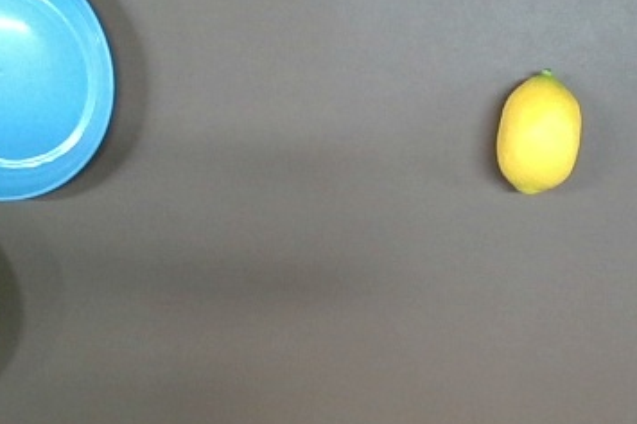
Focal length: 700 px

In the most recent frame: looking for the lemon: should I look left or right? right
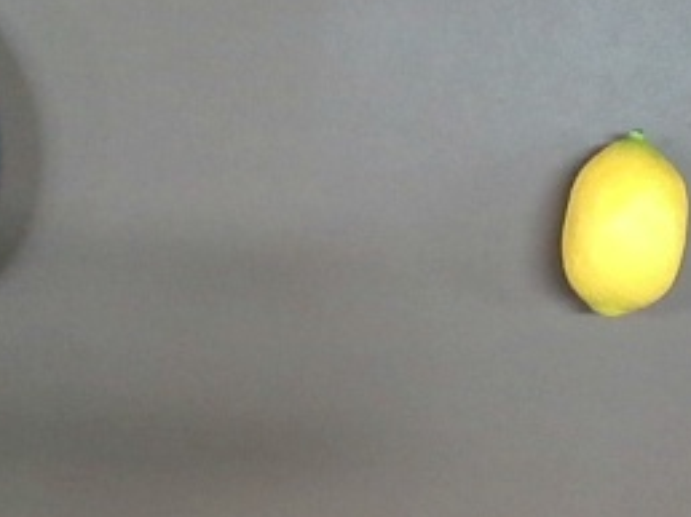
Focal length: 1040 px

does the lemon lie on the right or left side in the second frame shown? right
